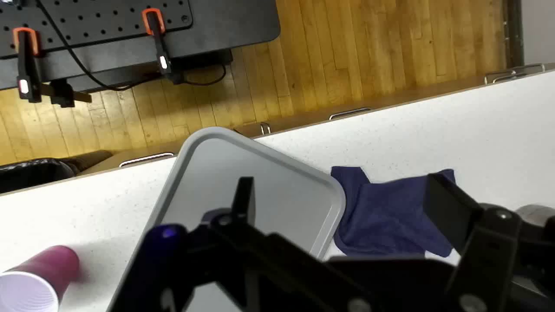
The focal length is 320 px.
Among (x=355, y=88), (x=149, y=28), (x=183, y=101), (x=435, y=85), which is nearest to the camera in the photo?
(x=149, y=28)

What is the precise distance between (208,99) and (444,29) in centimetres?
123.4

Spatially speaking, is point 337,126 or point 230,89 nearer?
point 337,126

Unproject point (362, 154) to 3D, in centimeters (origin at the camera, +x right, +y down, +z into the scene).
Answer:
(15.3, 0.3, 59.0)

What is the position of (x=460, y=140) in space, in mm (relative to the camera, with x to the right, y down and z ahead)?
(362, -25, 636)

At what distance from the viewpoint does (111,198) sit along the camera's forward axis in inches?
19.57

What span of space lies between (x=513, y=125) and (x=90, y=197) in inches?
31.78

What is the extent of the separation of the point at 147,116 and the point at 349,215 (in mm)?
1042

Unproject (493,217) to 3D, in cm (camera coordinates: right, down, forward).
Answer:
(7.5, 2.3, 11.1)

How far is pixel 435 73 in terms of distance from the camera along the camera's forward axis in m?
1.63

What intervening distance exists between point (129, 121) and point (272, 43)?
2.264 ft

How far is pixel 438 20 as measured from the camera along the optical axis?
1591mm

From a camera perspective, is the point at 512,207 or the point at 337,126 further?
the point at 512,207

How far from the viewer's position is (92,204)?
491mm

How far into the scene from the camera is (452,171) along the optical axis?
25.04 inches

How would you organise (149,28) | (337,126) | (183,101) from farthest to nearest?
(183,101) → (337,126) → (149,28)

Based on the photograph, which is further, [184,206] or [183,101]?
[183,101]

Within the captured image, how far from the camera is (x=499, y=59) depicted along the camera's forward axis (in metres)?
1.71

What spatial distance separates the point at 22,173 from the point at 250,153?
63.4 cm

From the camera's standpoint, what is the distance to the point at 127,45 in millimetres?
517

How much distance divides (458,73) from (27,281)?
73.47 inches

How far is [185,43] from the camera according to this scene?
1.758 ft

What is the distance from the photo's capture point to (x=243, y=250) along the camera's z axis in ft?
0.31
